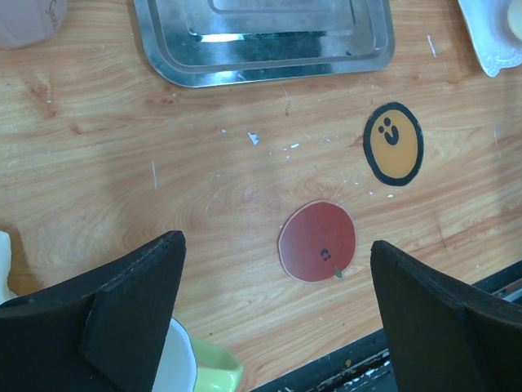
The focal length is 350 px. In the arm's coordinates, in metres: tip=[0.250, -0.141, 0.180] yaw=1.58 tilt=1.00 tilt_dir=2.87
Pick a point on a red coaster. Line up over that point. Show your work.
Red coaster: at (318, 242)
Spot straight below the gripper: (202, 231)
Offset right in the image ~ 0.115 m
Offset up in the image ~ -0.010 m
Image right, in the arm's axes = (cos(yaw), sin(yaw)) = (cos(1.58), sin(1.58)) = (-0.009, 1.000)
Image up, in the arm's axes = (-sin(yaw), cos(yaw)) = (-1.000, -0.009)
Move = offset right * image right + offset up * image up = 0.115 * (-0.009, 1.000) + (-0.010) * (-1.000, -0.009) = (0.009, 0.115) m
Goal = tip + move = (0.250, -0.141) + (0.009, 0.115) = (0.259, -0.026) m
Distance to move = sqrt(0.009**2 + 0.115**2) = 0.115 m
Already lined up (within 0.02 m)? 0.115 >= 0.02, so no
